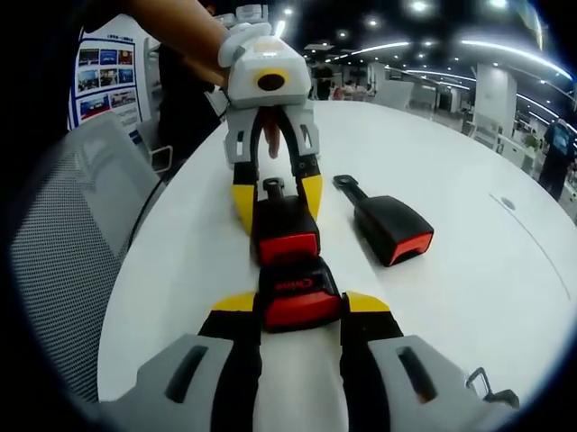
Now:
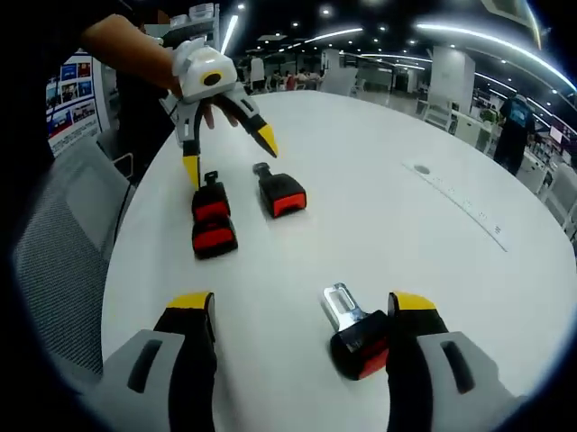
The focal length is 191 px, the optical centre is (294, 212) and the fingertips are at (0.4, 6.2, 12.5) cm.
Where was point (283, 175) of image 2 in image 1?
[392, 199]
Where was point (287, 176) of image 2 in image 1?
[402, 204]
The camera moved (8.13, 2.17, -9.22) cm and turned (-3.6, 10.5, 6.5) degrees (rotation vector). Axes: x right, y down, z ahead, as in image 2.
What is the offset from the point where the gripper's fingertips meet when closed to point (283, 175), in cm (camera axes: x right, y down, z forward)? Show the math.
In image 1: (392, 199)
Lens distortion: too large to triangulate
Depth ≈ 28.1 cm
Right of the camera ≈ -1.6 cm
Down from the camera ≈ -5.6 cm
From the fingertips = (right, down, depth) - fingertips = (-1.6, -5.6, 28.1) - (0.4, 6.2, 12.5) = (-2.0, -11.8, 15.6) cm
Between the fingers? no
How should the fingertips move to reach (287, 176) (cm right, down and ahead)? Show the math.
In image 1: (402, 204)
Lens distortion: too large to triangulate
Depth ≈ 27.3 cm
Right of the camera = (x - centre x) * depth / focal length = (287 - 294) * 27.3 / 191 = -1.0 cm
Down from the camera = (y - centre y) * depth / focal length = (176 - 212) * 27.3 / 191 = -5.1 cm
From the fingertips = (right, down, depth) - fingertips = (-1.0, -5.1, 27.3) - (0.4, 6.2, 12.5) = (-1.4, -11.3, 14.8) cm
Between the fingers? no
